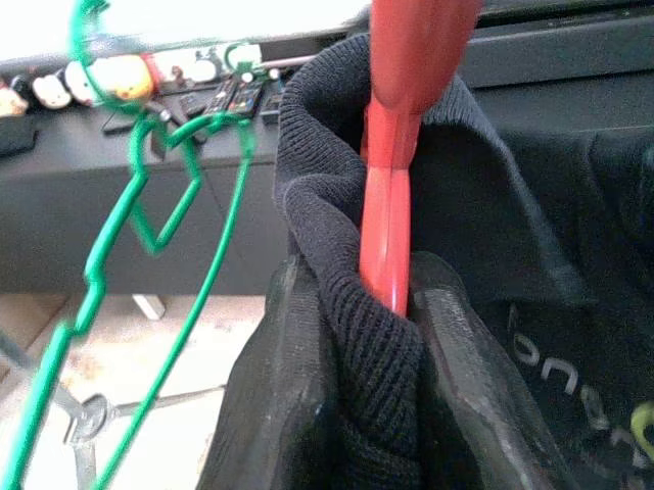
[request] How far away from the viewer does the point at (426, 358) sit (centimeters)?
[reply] The point at (426, 358) sits about 6.1 cm away.
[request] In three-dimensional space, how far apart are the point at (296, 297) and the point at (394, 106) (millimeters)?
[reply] It's about 36 mm.
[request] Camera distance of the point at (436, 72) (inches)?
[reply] 2.5 in, roughly.
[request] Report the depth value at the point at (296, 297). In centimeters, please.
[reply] It's roughly 7.0 cm from the lens.
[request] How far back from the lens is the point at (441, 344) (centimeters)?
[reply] Close to 6.0 cm.
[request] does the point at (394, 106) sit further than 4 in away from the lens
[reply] no
